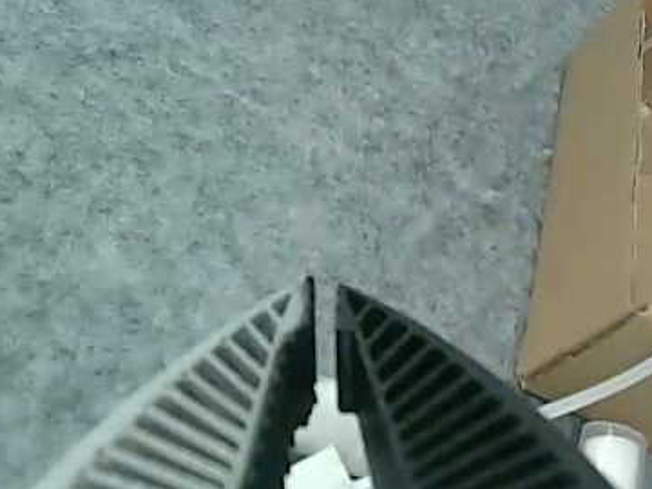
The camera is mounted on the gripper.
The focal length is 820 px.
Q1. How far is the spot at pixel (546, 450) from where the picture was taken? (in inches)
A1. About 3.6 in.

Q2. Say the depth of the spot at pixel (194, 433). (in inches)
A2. Depth: 3.9 in.

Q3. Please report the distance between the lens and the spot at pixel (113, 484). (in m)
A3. Somewhere near 0.092 m.

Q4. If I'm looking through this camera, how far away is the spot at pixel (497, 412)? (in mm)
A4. 98 mm from the camera.

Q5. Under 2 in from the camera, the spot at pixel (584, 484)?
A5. no

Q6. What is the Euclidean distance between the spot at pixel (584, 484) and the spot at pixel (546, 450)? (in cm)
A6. Somewhere around 0.7 cm.

